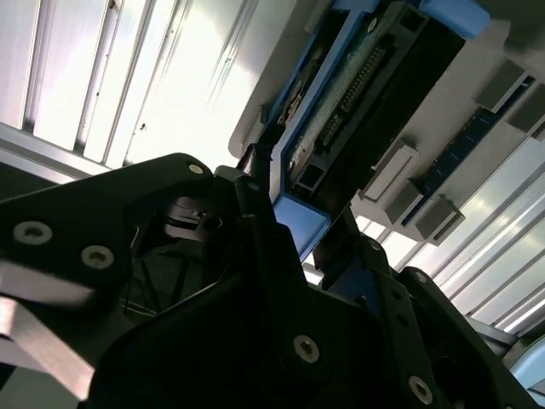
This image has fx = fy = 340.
Input: What's the range from the camera to the surface at 392,252? In millimetres, please.
Output: 335mm
Input: is the surface at 212,216 nearer to camera compared to the surface at 170,311
(yes/no)
Output: No
Input: Where along the depth axis is the surface at 100,257, counting from the camera? In millimetres, please.
Output: 64mm
Input: Estimate the distance that separates the surface at 170,311 and the surface at 100,257. In millimetres, please.
Output: 17mm
Input: The surface at 287,14 or the surface at 106,300, which one's closer?
Output: The surface at 106,300
